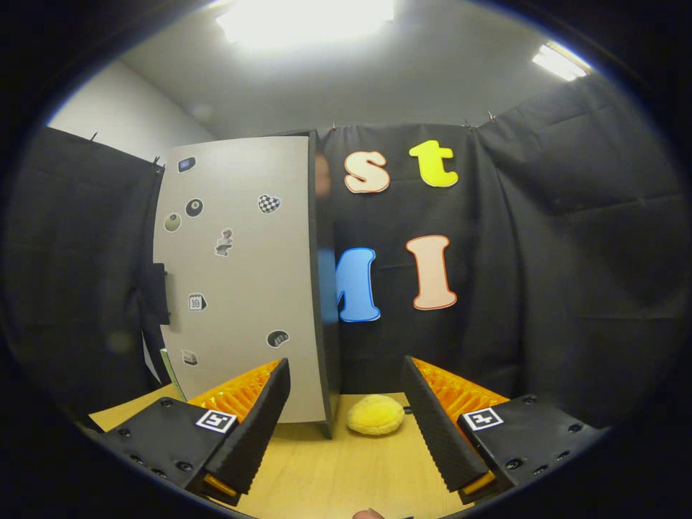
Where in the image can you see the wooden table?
(329,476)

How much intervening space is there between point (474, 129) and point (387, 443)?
50.83 inches

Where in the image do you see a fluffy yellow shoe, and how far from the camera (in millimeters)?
(375, 415), 512 millimeters

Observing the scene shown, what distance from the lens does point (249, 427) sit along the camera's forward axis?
65 mm

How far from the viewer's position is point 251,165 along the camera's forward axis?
39.6 centimetres

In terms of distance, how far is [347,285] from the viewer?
825mm

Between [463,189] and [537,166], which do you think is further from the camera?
[463,189]

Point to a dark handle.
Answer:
[158,293]

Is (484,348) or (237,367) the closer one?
(237,367)

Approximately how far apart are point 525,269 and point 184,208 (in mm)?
955

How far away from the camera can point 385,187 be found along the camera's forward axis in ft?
2.696

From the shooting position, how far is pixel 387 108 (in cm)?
96.0

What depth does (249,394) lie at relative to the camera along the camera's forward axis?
0.307 feet

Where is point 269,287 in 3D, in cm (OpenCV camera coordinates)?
(-13.1, 5.3, 38.6)

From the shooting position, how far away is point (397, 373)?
2.576ft

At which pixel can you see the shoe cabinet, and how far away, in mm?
[243, 274], 382 mm

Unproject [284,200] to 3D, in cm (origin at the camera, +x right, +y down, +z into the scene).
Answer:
(-10.9, -12.1, 39.7)

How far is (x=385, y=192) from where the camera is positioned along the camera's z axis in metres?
0.820

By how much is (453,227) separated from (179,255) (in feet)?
2.658

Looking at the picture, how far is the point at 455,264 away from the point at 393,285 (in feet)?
0.781

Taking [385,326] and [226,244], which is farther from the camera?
[385,326]
